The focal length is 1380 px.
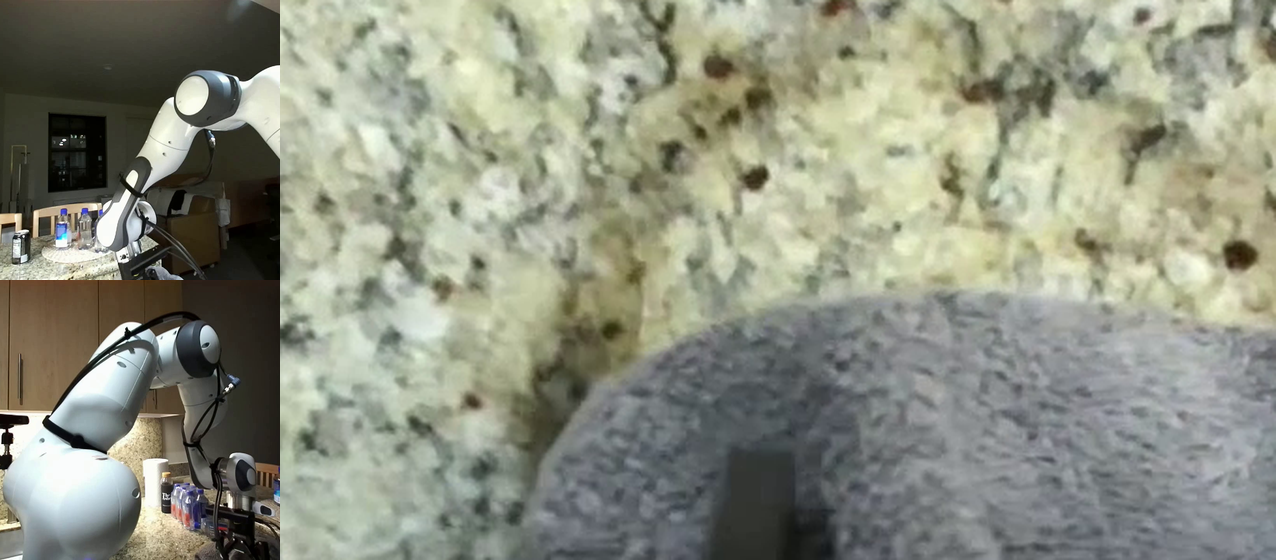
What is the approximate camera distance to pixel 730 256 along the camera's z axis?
237mm

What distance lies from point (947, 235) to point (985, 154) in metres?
0.015

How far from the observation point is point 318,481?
25.1 centimetres

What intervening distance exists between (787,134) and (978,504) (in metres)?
0.085

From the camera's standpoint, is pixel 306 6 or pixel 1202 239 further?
pixel 306 6

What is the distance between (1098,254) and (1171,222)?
0.013m

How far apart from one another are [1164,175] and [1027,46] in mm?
31

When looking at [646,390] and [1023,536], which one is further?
[646,390]

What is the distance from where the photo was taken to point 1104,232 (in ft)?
0.735

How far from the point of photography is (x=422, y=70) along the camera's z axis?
0.818 ft

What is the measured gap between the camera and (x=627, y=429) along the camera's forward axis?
19.9 cm

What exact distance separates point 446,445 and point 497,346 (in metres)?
0.020

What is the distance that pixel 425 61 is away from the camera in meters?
0.249

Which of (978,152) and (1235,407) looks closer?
(1235,407)

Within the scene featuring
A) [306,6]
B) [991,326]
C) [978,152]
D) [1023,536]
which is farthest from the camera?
[306,6]

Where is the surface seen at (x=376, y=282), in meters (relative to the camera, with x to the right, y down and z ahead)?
(-0.069, 0.001, 0.250)

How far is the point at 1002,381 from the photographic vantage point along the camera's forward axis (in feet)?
0.643

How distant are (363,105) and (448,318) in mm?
40

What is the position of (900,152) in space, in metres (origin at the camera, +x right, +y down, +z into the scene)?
(0.021, -0.021, 0.232)

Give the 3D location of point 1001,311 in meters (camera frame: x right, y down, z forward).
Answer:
(0.034, 0.005, 0.205)

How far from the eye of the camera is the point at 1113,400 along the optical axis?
0.197 meters

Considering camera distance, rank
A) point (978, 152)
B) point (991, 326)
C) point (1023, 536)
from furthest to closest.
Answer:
point (978, 152) > point (991, 326) > point (1023, 536)

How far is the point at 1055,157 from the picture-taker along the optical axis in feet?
0.742
